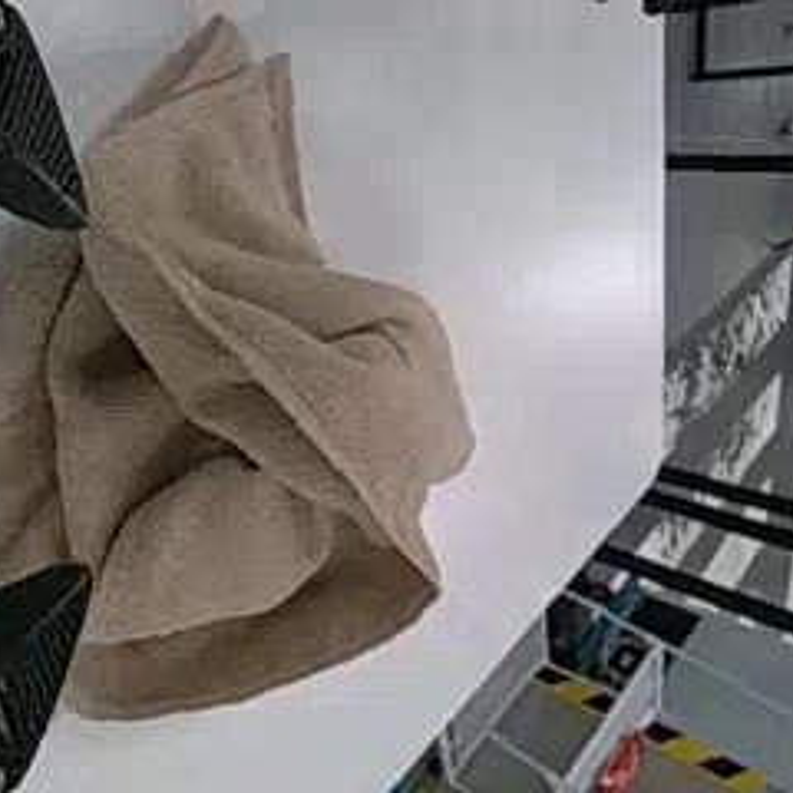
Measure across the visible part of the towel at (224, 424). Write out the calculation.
Real size ≈ 23.1 cm
Edge pixels: (32, 254), (425, 603)
Size in the image = √((425 − 32)² + (603 − 254)²) = 526 px
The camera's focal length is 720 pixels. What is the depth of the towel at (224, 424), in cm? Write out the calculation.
Distance from the camera = focal length × real size ÷ size in the image = 720 × 23.1 ÷ 526 = 31.6 cm
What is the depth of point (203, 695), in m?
0.34
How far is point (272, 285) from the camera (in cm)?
29.1
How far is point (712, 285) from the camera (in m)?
3.18
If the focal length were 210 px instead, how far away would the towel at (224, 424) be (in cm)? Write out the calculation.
Distance from the camera = focal length × real size ÷ size in the image = 210 × 23.1 ÷ 526 = 9.2 cm
